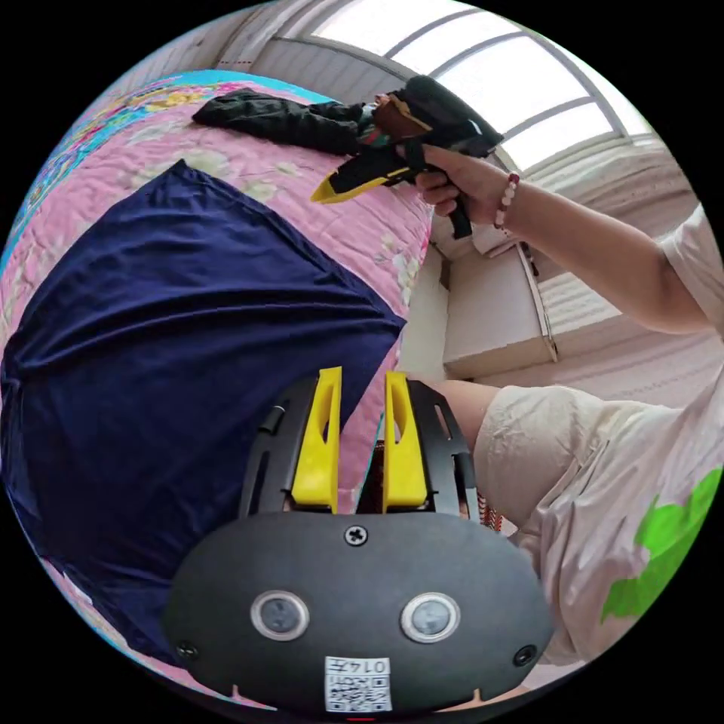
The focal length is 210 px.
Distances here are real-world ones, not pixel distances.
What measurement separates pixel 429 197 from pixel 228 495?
352mm

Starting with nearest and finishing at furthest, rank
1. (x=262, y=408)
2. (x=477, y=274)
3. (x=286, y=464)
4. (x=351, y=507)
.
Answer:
1. (x=286, y=464)
2. (x=262, y=408)
3. (x=351, y=507)
4. (x=477, y=274)

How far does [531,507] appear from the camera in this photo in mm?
200

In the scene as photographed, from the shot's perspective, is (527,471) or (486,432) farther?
(486,432)

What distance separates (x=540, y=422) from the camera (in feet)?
0.730

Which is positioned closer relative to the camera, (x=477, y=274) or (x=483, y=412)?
(x=483, y=412)

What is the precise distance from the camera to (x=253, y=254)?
0.211m

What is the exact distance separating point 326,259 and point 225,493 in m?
0.301

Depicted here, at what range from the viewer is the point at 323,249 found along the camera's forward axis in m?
0.273

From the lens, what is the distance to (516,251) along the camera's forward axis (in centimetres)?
114.1

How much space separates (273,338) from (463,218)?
0.247m

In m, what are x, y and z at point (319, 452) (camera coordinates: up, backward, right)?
(-0.031, -0.075, -0.017)

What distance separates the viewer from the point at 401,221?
403 millimetres

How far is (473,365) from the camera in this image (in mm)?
1219

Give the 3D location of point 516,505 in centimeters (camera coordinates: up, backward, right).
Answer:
(-19.8, -22.3, 22.1)

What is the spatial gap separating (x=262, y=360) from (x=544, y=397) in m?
0.376

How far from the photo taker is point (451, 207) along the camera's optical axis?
0.581ft

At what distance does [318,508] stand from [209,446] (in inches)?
5.90

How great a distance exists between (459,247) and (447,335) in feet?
2.949

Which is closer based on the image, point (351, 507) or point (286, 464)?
point (286, 464)

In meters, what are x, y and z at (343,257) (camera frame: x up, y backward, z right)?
(0.167, -0.290, -0.034)

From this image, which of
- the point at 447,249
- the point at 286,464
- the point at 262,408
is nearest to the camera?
the point at 286,464

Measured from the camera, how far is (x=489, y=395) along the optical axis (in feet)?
1.063
